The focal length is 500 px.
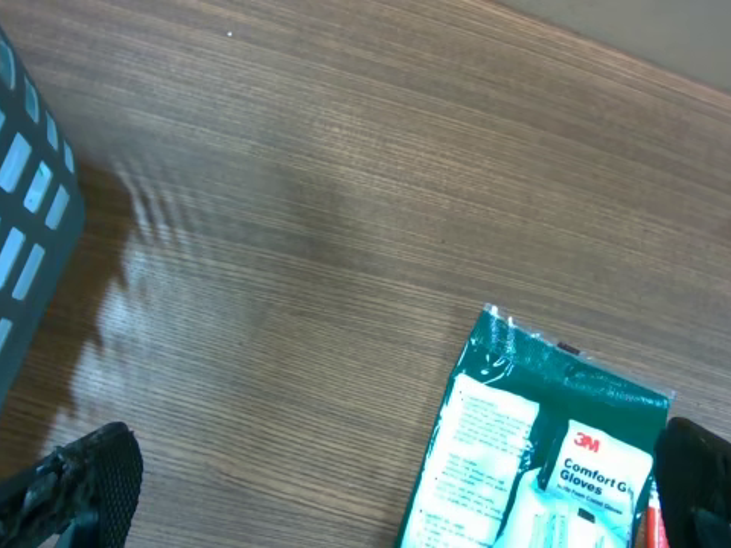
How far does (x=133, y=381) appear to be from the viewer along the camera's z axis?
28.3cm

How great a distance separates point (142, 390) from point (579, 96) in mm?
365

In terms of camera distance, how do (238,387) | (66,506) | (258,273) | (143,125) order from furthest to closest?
1. (143,125)
2. (258,273)
3. (238,387)
4. (66,506)

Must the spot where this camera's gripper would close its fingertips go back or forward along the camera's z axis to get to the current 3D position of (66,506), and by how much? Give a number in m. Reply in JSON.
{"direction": "back", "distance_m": 0.019}

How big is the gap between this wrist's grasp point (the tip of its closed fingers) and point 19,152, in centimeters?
20.2

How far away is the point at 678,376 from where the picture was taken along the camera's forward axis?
0.316 metres

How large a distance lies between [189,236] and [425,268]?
0.485ft

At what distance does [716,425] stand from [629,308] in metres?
0.094

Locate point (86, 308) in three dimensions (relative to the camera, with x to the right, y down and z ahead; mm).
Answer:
(-159, 20, 292)

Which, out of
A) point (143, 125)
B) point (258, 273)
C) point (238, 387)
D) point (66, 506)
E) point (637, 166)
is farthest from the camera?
point (637, 166)

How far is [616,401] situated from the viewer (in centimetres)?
29.5

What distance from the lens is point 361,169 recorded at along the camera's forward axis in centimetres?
33.5

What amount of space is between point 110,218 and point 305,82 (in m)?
0.156

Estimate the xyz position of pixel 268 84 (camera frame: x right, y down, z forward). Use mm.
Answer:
(-66, -131, 346)

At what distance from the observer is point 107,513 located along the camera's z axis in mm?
86

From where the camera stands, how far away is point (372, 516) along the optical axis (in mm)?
274

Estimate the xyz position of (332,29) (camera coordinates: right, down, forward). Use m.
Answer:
(-0.024, -0.180, 0.366)

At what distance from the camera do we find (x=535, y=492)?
0.272 meters

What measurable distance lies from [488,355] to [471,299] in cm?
3.9

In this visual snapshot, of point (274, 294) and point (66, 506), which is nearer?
point (66, 506)

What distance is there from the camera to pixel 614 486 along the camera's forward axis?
0.909 feet

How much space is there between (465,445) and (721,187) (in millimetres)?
287

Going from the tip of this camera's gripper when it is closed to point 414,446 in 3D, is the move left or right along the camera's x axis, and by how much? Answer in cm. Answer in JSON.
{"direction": "right", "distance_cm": 2.4}

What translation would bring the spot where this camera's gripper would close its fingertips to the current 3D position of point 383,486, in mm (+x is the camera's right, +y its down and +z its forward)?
(5, 87, 184)

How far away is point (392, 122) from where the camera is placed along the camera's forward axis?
34.8 centimetres

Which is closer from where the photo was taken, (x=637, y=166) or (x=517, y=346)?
(x=517, y=346)

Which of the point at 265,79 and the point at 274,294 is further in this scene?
the point at 265,79
